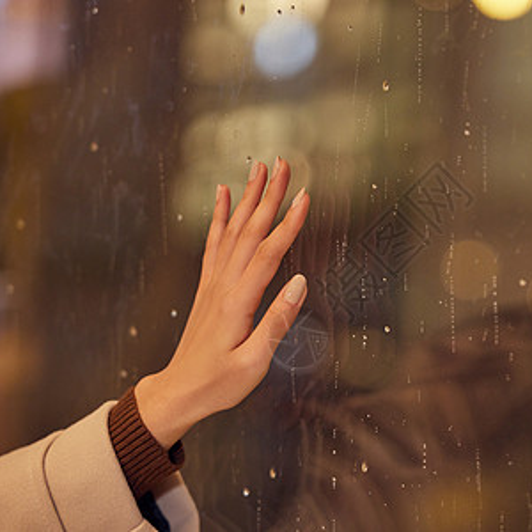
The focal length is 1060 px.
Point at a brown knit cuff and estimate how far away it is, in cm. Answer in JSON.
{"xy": [140, 447], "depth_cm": 69.2}
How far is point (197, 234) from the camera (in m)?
0.73
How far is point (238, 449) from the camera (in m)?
0.71
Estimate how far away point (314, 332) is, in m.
0.66
